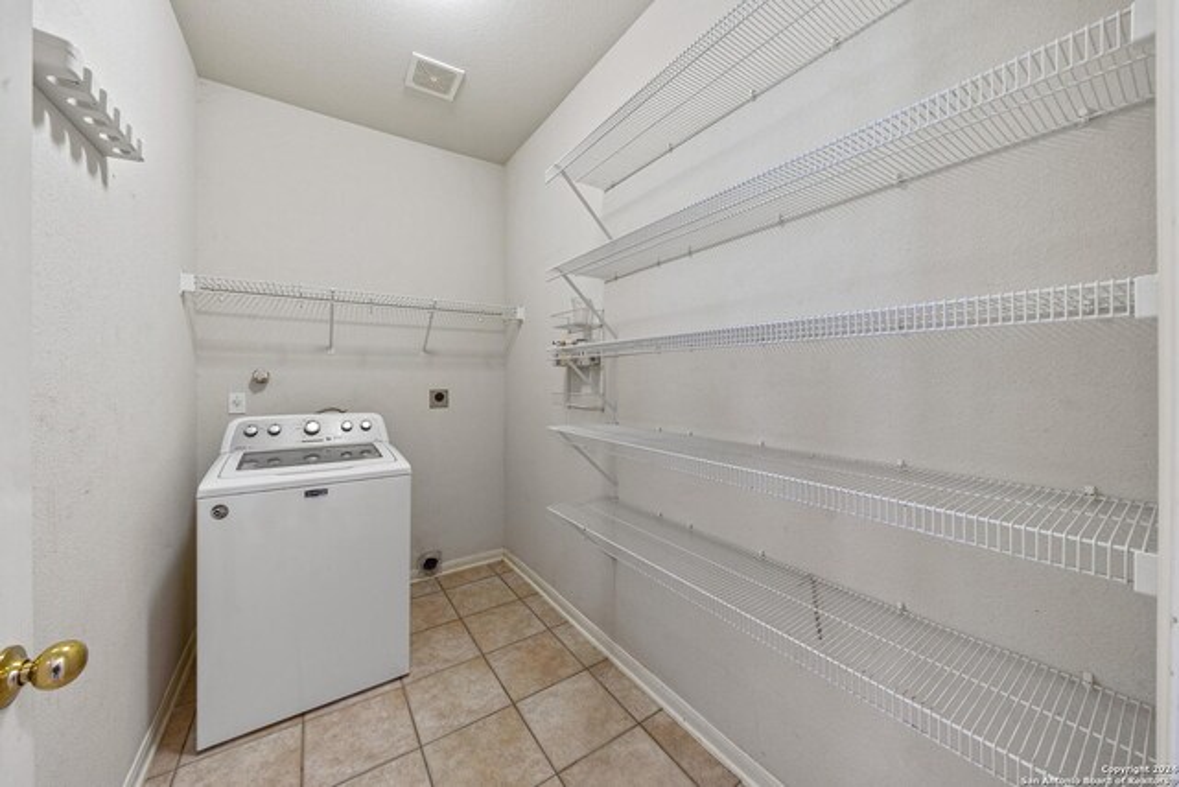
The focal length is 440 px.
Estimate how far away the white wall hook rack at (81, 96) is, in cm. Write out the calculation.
Edges: (34, 28), (126, 160)
Physical span ≈ 34.1 cm
Apparent span = √((126 − 34)² + (160 − 28)²) = 161 px
Distance = focal length × physical span / apparent span = 440 × 34.1 / 161 = 93.2 cm
